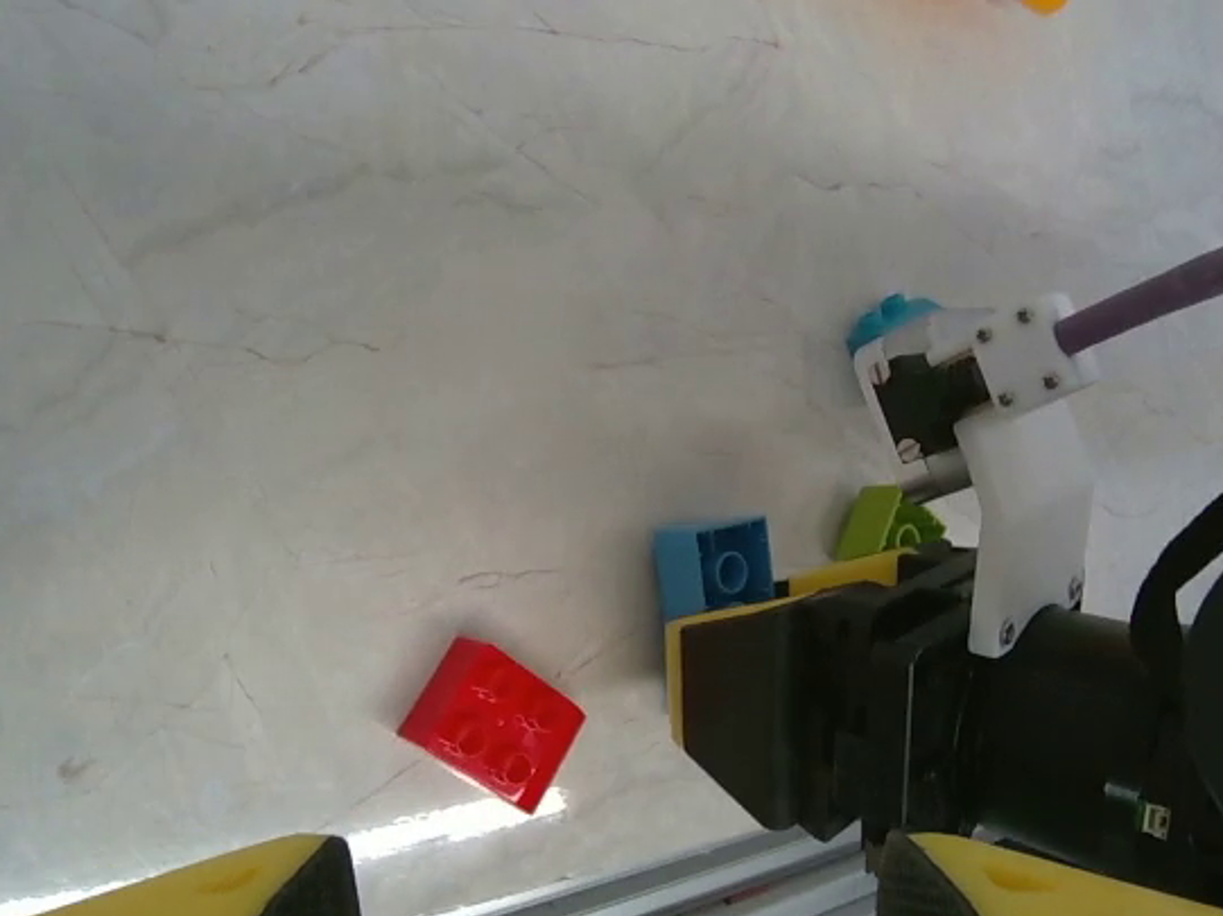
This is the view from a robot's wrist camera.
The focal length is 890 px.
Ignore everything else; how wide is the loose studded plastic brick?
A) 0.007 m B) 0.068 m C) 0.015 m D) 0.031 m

D) 0.031 m

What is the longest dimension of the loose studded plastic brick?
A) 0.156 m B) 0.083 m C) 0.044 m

C) 0.044 m

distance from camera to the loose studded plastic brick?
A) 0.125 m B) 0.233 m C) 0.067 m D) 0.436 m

B) 0.233 m

